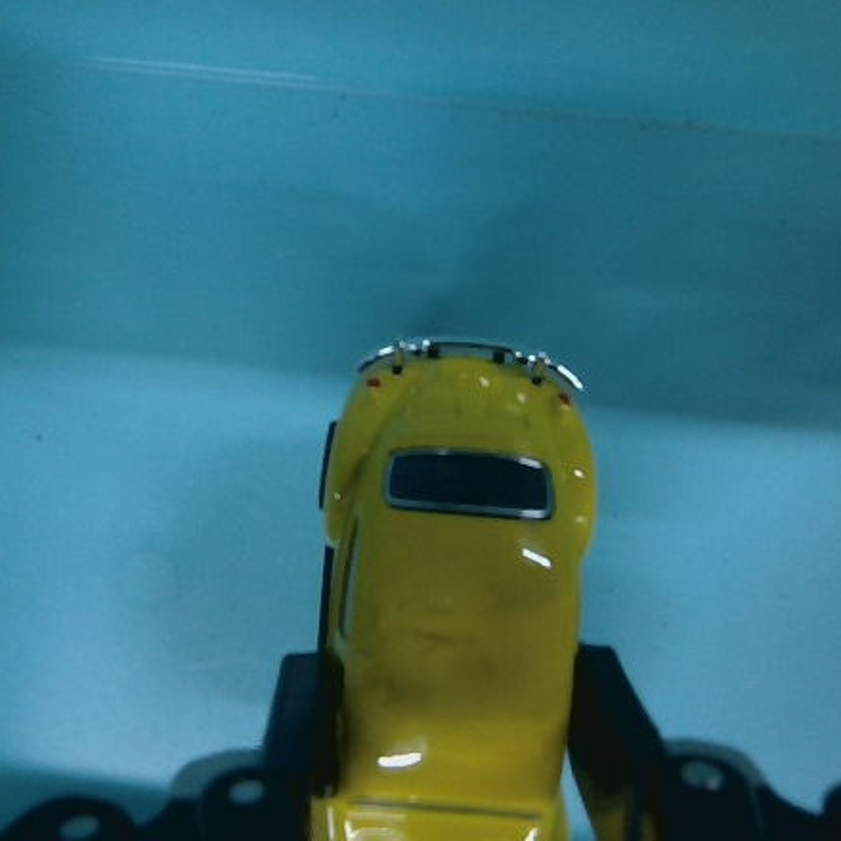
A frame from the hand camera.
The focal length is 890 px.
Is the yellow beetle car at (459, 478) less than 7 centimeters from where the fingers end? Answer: Yes
